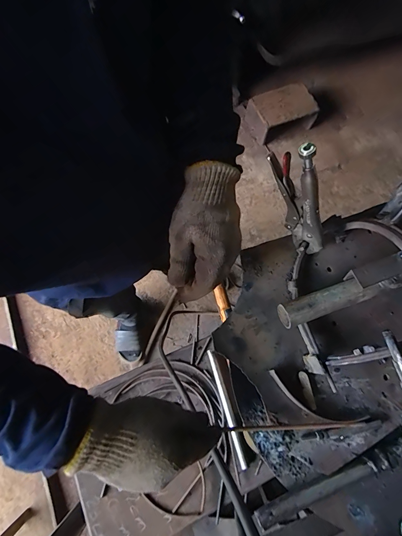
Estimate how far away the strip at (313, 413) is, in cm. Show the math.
Edge pixels: (270, 369), (351, 424)
Real size ≈ 12.5 cm
Apparent size = √((351 − 270)² + (424 − 369)²) = 98 px
Focal length ≈ 300 px
Distance = focal length × real size ÷ apparent size = 300 × 12.5 ÷ 98 = 38.3 cm
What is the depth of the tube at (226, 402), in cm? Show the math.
Edge pixels: (214, 351), (247, 469)
Real size ≈ 27.3 cm
Apparent size = √((247 − 214)² + (469 − 351)²) = 123 px
Distance = focal length × real size ÷ apparent size = 300 × 27.3 ÷ 123 = 66.6 cm
